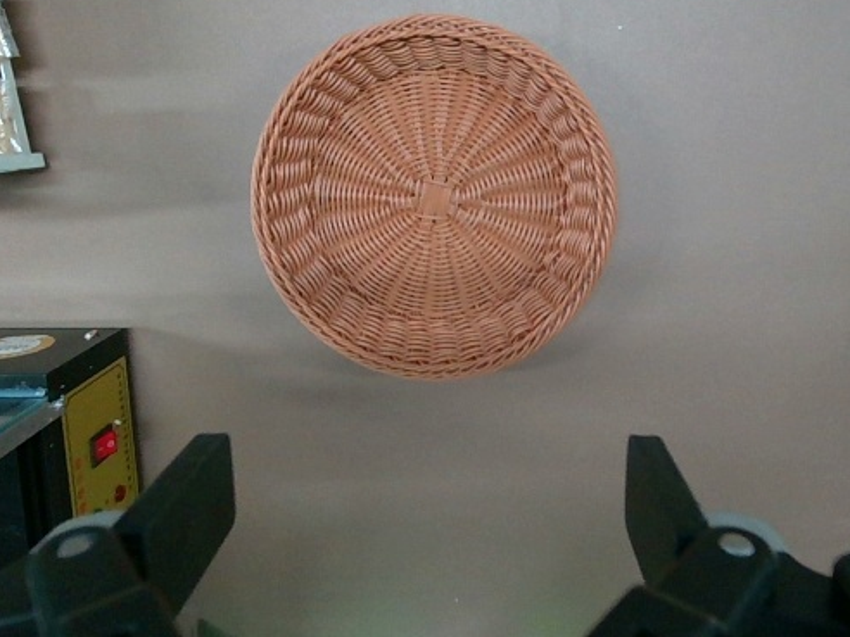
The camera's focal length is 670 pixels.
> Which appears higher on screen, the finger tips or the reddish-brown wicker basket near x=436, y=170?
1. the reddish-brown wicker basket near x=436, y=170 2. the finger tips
1
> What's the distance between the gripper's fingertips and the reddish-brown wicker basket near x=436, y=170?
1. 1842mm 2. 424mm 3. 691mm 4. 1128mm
2
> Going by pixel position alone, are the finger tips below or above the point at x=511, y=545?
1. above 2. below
1
